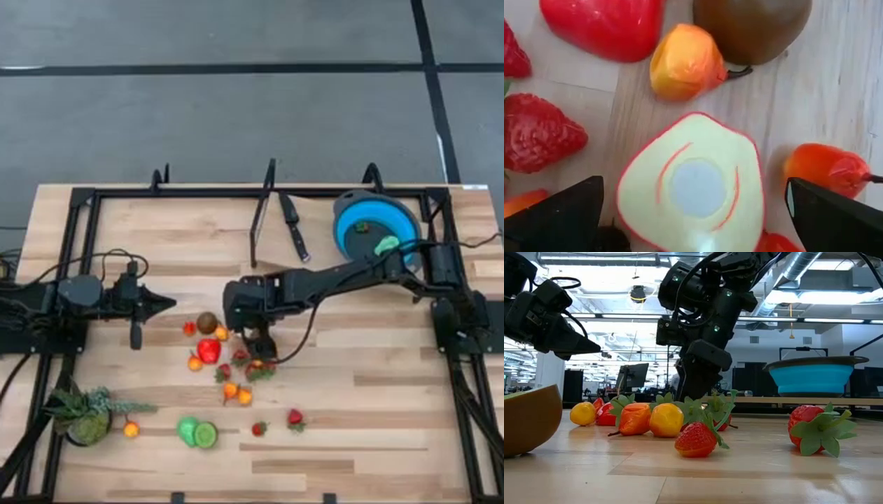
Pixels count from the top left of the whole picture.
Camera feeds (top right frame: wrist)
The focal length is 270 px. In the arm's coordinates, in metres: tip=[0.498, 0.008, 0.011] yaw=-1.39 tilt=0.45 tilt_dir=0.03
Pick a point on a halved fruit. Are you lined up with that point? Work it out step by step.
Halved fruit: at (690, 194)
Going straight down, the gripper lands at: (696, 187)
Gap right in the image ≈ -0.003 m
Gap up in the image ≈ -0.002 m
Image right, in the arm's axes = (cos(yaw), sin(yaw)) = (cos(-1.39), sin(-1.39)) = (0.180, -0.984)
Image up, in the arm's axes = (-sin(yaw), cos(yaw)) = (0.984, 0.180)
Move = gap right * image right + gap up * image up = -0.003 * (0.180, -0.984) + (-0.002) * (0.984, 0.180) = (-0.003, 0.003) m
Goal = tip + move = (0.498, 0.008) + (-0.003, 0.003) = (0.495, 0.011) m
Length of the move = sqrt((-0.003)^2 + 0.003^2) = 0.004 m
Lined up (within 0.02 m)? 0.004 < 0.02, so yes
